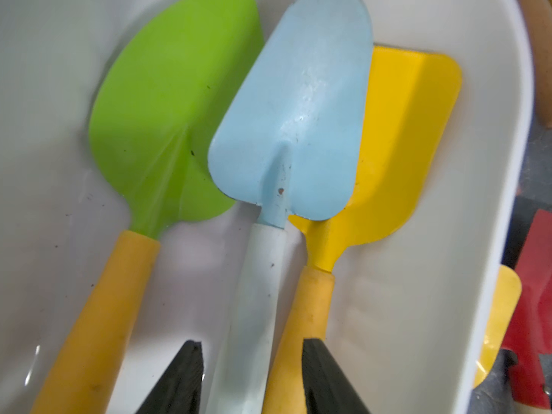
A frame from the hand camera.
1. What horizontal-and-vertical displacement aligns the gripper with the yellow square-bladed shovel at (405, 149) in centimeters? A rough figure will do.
right by 7 cm / up by 6 cm
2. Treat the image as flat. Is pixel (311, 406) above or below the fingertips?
below
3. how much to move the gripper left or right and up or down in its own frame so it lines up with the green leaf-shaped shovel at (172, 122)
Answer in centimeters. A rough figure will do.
left by 3 cm / up by 7 cm
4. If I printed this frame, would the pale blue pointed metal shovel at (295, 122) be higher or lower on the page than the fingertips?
higher
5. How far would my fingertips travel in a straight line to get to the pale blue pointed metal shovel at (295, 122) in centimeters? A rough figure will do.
9 cm
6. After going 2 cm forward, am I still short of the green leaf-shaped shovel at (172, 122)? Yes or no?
yes
